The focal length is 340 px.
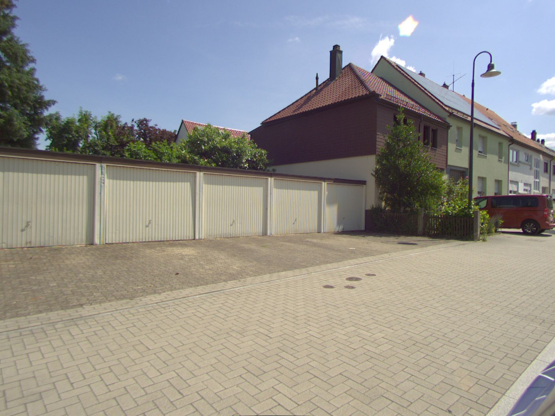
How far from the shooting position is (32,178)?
8.46 m

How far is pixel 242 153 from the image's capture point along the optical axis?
18320mm

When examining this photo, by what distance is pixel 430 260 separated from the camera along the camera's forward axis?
330 inches

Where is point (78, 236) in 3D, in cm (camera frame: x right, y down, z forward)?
(-531, 73, 915)

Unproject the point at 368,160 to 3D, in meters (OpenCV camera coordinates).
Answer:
(4.48, -2.26, 16.95)

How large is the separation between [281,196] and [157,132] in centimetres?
2433

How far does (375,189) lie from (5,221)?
14.1 metres

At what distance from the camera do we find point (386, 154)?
15.9 metres

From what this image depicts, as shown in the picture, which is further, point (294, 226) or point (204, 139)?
point (204, 139)

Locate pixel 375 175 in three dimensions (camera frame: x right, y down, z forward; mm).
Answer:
(4504, -1452, 15808)

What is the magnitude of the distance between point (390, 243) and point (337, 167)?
779cm

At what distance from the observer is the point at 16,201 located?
325 inches

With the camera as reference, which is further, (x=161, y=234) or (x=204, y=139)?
(x=204, y=139)

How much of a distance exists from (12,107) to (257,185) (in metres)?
9.26

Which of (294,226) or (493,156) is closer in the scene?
(294,226)

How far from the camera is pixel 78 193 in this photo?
9120mm

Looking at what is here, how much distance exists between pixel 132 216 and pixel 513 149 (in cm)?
3286

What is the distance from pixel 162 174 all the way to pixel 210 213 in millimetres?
2039

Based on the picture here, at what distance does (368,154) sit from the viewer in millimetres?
16948

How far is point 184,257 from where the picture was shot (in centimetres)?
795

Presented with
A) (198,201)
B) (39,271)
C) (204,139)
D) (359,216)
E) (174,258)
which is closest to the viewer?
(39,271)

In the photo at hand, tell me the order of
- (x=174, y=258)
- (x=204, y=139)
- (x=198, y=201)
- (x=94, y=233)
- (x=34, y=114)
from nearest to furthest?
(x=174, y=258), (x=94, y=233), (x=198, y=201), (x=34, y=114), (x=204, y=139)

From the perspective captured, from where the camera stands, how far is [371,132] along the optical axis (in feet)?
54.7
